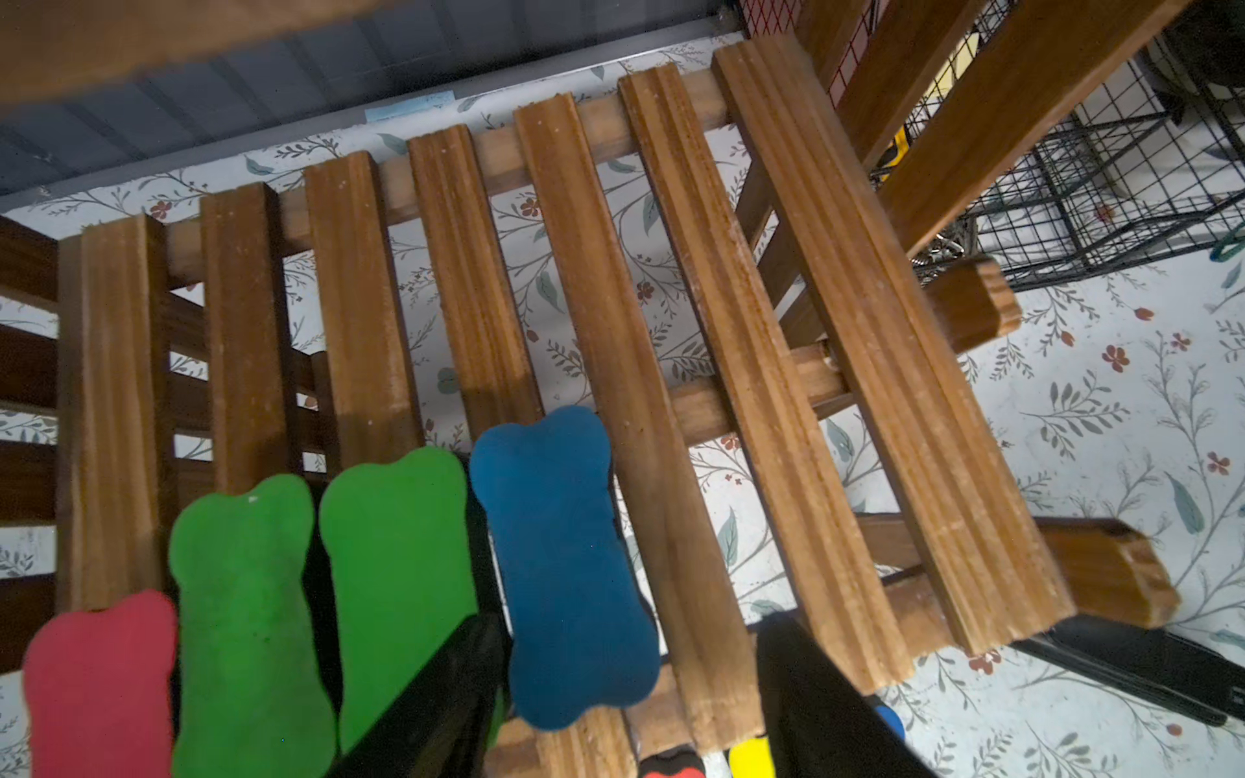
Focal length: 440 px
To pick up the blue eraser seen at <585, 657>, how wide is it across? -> 0.032 m.
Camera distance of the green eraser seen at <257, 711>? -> 0.105 m.
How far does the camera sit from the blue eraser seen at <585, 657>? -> 0.107 m.
